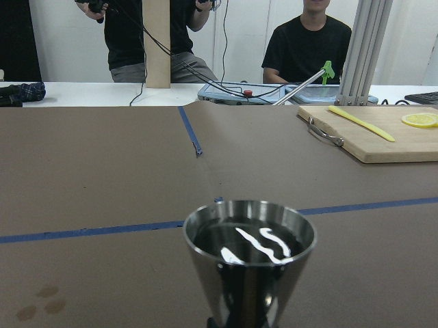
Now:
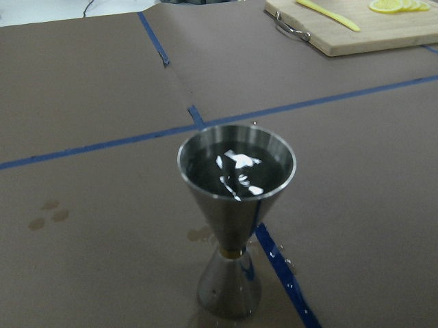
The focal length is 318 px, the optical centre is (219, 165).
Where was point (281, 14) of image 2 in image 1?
[314, 119]
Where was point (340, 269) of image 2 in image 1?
out of view
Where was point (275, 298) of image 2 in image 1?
out of view
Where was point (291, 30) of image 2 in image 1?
[324, 134]
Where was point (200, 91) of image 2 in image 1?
[229, 183]
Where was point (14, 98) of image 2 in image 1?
[45, 171]
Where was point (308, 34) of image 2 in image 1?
[342, 140]
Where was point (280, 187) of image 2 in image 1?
moved
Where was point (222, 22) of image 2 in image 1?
[256, 122]
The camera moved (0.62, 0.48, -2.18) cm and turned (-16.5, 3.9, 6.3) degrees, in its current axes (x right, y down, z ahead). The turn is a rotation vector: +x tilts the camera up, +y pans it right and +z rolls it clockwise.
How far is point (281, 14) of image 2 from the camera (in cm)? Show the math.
In image 1: (314, 119)
Lens distortion: small
Corrected for the turn = (314, 119) rotated by (16.5, -3.9, -6.3) degrees = (287, 10)
Disparity in x = 287 - 281 = 6 px, too small to triangulate
Estimated depth ≈ 56.5 cm
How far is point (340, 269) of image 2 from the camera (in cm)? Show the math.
In image 1: out of view, so can't triangulate
Estimated depth ≈ 22.1 cm
